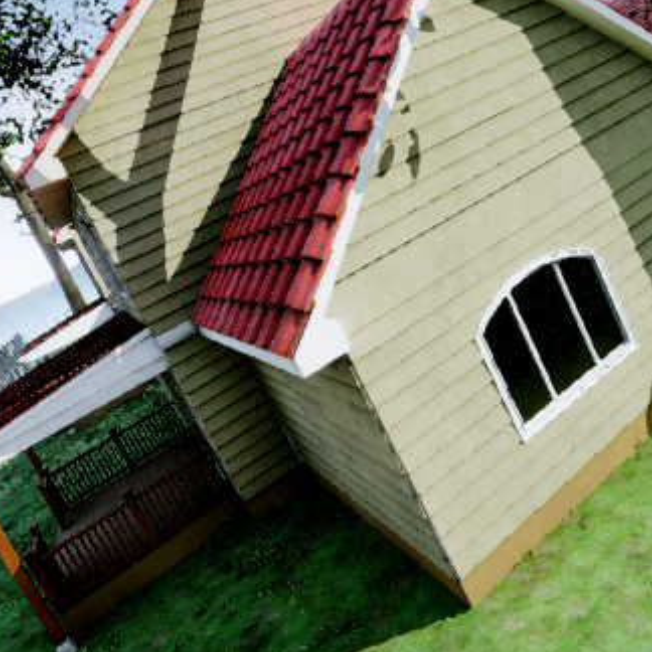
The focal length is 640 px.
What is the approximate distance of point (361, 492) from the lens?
345 inches

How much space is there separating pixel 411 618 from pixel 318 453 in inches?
121

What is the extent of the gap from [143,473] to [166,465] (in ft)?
1.95

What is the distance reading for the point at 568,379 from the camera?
727cm

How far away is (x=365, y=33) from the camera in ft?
21.7

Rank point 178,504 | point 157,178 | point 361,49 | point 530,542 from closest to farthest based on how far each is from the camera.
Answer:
point 361,49 → point 530,542 → point 157,178 → point 178,504

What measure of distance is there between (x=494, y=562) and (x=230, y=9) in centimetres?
918

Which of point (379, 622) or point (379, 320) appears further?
point (379, 622)

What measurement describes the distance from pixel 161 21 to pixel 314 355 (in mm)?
7189

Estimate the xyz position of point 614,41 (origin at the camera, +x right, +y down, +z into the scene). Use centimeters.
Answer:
(362, -358, 721)

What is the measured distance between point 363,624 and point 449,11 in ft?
22.2

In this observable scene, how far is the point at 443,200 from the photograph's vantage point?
21.5 ft

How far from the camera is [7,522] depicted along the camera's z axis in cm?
1870

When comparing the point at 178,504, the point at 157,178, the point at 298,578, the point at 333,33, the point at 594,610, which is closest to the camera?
the point at 594,610

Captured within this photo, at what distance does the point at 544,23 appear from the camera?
6849mm

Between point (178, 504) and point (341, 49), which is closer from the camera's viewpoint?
point (341, 49)

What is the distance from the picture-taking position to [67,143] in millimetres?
9967

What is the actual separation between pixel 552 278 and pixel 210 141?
245 inches

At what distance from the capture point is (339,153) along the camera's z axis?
6082 millimetres

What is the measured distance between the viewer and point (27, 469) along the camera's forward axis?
76.0 feet

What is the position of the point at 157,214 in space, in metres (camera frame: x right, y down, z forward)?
(-2.57, -1.82, 10.48)

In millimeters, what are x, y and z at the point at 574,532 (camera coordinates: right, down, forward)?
(2686, 2169, 7047)

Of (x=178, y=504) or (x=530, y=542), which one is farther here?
(x=178, y=504)
